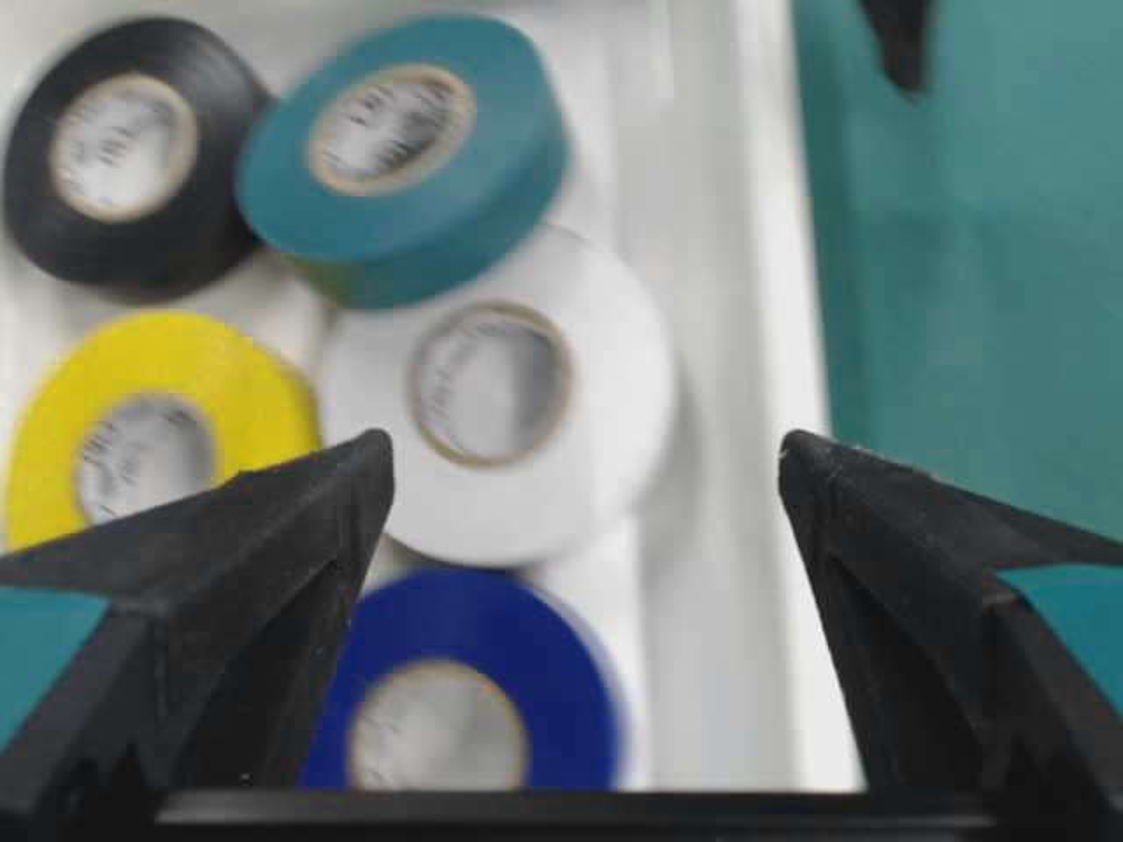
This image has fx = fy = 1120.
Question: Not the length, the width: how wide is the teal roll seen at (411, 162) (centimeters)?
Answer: 6.7 centimetres

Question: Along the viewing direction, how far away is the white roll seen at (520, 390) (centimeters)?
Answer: 25.3 centimetres

